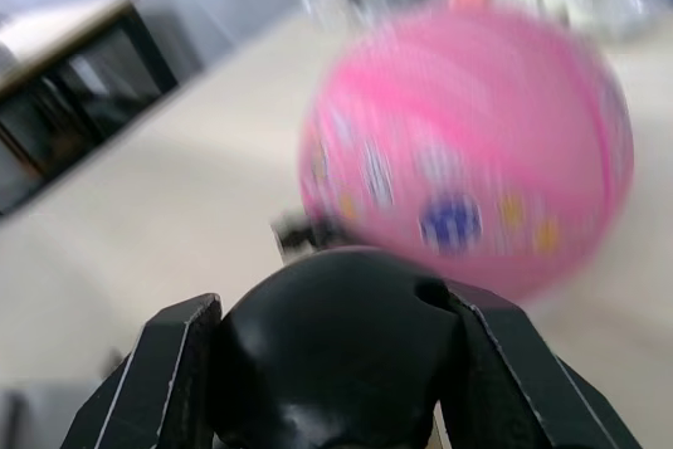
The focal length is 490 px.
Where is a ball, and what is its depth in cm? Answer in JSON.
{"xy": [467, 136], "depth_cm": 21.2}
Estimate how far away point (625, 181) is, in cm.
23.5
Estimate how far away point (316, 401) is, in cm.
6.8
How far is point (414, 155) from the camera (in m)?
0.22
